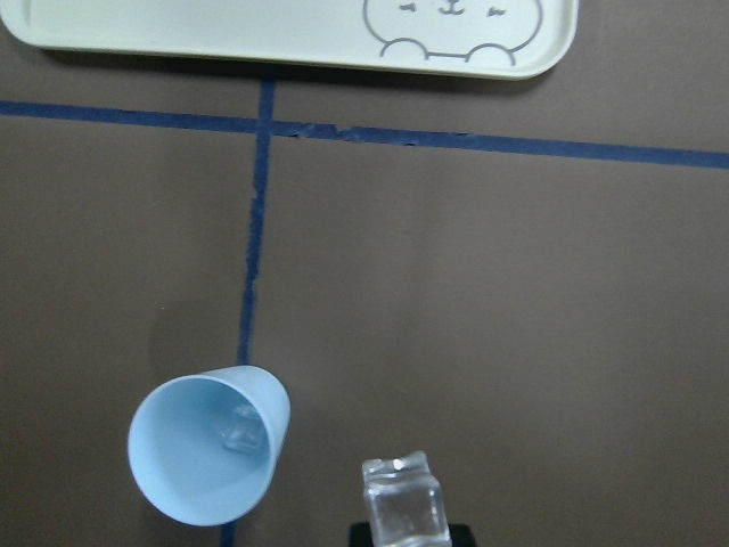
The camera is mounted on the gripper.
- What's the depth to the spot at pixel x=203, y=467? Answer in millimeters.
- 317 millimeters
- Is it more than 230 millimeters from the camera to the spot at pixel x=398, y=389? Return a boolean.
- true
- In three-dimensional space, how far apart are the spot at pixel x=212, y=418 and the spot at pixel x=11, y=123? Answer in millimeters.
- 246 millimeters
- Checking: how far is the spot at pixel x=398, y=389 from the spot at pixel x=498, y=125? Answer in millimeters.
- 180 millimeters
- From where this photo was taken, how far away is the spot at pixel x=11, y=123? Answer in millimeters.
- 362 millimeters
- What is the depth value of the spot at pixel x=18, y=164? Answer in millimeters.
- 361 millimeters
- What's the distance to the spot at pixel x=212, y=418 from the camera position? Answer in millimeters.
- 343 millimeters
- distance from camera to the spot at pixel x=141, y=111? Answer in millimeters.
- 354 millimeters
